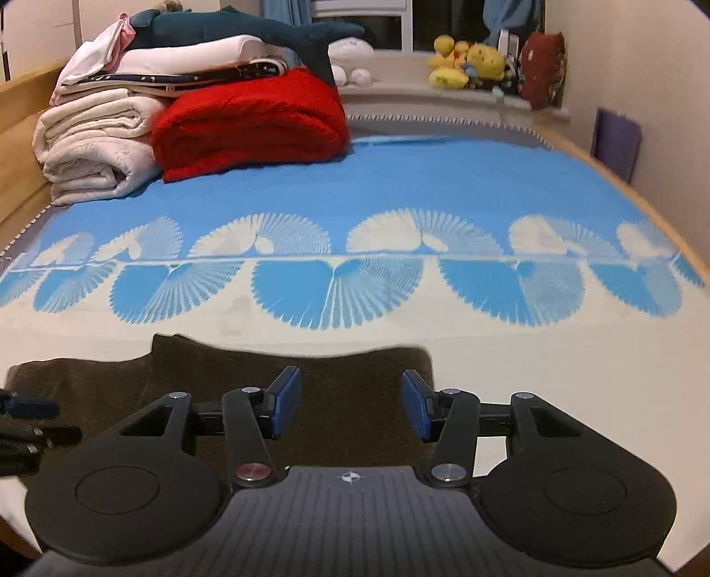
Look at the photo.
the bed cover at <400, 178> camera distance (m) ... 0.785
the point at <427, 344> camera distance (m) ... 0.411
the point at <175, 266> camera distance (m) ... 0.561
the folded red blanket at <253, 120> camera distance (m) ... 0.761
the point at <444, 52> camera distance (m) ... 1.163
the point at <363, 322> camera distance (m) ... 0.446
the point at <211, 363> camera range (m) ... 0.333
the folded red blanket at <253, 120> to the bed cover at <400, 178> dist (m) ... 0.413
